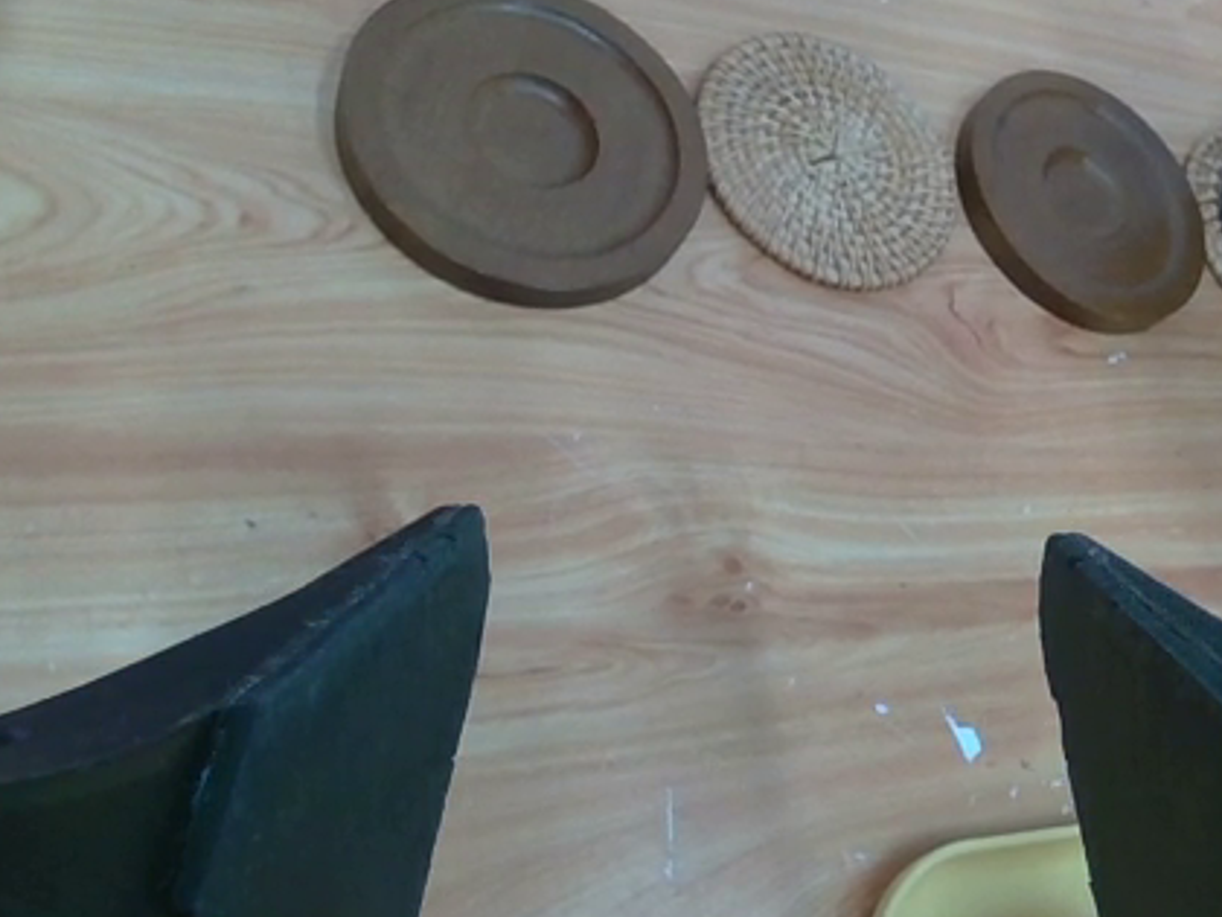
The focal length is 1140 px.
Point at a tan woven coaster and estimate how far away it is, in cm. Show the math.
Pixel: (827, 170)
Endpoints: (720, 59), (927, 267)
Span in pixels = √((927 − 720)² + (267 − 59)²) = 293 px
Physical span ≈ 9.9 cm
Depth = focal length × physical span / span in pixels = 1140 × 9.9 / 293 = 38.5 cm
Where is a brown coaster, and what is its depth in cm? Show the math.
Pixel: (519, 135)
Endpoints: (346, 55), (687, 226)
Span in pixels = √((687 − 346)² + (226 − 55)²) = 381 px
Physical span ≈ 10.7 cm
Depth = focal length × physical span / span in pixels = 1140 × 10.7 / 381 = 32.0 cm
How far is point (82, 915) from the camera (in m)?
0.063
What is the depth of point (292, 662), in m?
0.093
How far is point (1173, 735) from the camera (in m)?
0.099
